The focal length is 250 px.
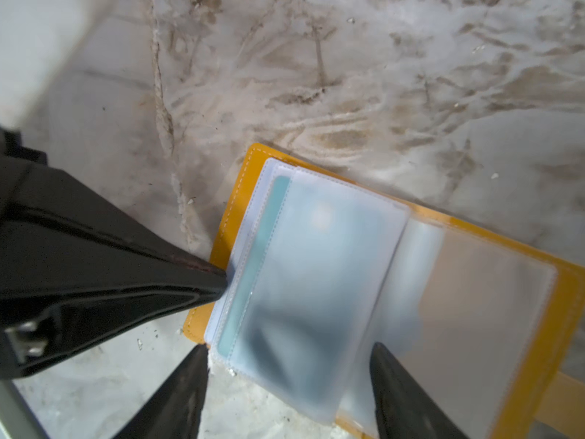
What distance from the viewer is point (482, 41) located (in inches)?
4.71

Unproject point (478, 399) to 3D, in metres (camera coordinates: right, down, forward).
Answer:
(0.079, 0.071, 0.106)

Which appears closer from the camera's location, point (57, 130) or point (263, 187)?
point (263, 187)

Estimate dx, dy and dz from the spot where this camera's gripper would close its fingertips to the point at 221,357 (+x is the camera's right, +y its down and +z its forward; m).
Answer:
(-0.032, 0.013, 0.024)

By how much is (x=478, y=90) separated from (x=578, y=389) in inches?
5.11

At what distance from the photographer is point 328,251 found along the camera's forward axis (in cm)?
11.3

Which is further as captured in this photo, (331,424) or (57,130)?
(57,130)

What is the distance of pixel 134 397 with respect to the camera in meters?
0.138

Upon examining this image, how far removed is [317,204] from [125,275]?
3.15 inches

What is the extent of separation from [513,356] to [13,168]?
197 mm

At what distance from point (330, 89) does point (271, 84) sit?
3.3 centimetres

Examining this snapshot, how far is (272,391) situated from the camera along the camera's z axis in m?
0.115

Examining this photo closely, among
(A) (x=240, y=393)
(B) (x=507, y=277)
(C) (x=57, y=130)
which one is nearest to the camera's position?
(B) (x=507, y=277)

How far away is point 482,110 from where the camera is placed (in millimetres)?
118

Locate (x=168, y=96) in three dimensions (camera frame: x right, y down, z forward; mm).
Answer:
(-74, -69, 144)

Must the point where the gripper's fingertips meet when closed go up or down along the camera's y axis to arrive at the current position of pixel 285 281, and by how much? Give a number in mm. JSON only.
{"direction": "up", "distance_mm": 22}

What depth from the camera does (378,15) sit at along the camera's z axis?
0.128 metres

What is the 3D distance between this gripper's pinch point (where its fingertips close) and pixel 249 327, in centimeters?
2.9

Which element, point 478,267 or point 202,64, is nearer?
point 478,267

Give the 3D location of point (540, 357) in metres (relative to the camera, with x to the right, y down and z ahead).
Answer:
(0.102, 0.053, 0.103)

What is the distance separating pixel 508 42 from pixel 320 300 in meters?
0.145

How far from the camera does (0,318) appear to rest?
64 mm

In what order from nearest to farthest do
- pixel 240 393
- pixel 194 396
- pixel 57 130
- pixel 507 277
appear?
pixel 194 396 < pixel 507 277 < pixel 240 393 < pixel 57 130

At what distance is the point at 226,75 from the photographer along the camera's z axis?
5.48 inches

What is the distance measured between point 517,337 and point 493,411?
3.1cm

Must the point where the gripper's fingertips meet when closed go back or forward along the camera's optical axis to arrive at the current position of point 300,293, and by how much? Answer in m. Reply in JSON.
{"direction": "forward", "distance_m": 0.019}

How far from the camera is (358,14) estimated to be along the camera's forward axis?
13.0cm
